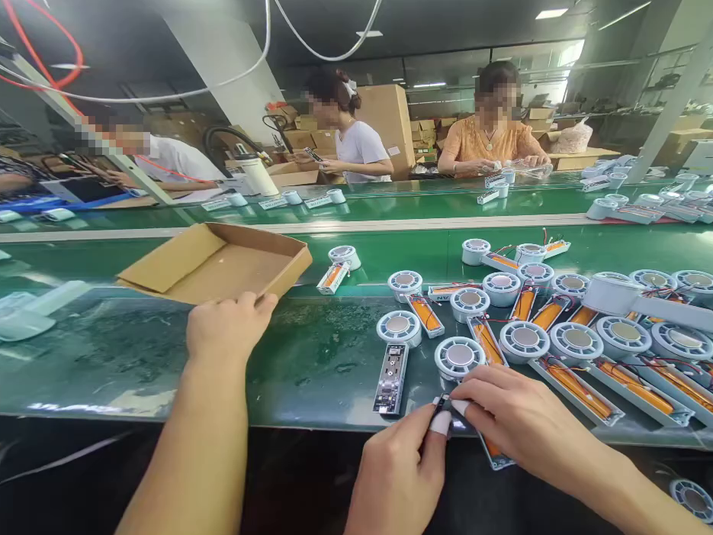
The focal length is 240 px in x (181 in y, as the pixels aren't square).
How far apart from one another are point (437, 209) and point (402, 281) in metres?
1.230

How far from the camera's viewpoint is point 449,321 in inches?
15.28

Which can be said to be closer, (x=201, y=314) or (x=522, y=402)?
(x=522, y=402)

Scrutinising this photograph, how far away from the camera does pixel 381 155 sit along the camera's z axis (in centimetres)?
131.9

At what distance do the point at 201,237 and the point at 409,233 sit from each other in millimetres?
907

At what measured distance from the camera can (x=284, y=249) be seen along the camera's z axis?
59.8 centimetres

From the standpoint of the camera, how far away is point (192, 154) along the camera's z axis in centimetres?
179.2

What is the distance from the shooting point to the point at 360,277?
623 millimetres

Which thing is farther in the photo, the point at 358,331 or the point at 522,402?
the point at 358,331

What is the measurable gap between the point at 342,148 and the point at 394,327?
5.096 ft

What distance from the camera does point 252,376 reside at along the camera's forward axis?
1.331ft

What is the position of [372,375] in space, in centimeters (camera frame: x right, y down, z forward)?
(2.3, 19.3, 33.4)

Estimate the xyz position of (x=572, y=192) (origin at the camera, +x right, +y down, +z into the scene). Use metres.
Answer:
(1.159, -0.557, 1.036)

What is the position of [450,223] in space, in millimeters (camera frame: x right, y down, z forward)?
(444, -284, 1095)

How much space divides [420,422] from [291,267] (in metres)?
0.392

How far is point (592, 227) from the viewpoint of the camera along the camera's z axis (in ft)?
1.842

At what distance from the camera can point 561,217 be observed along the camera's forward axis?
1.917 ft

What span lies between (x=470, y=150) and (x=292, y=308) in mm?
1143

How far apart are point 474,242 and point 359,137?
3.851ft

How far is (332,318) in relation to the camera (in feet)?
1.492
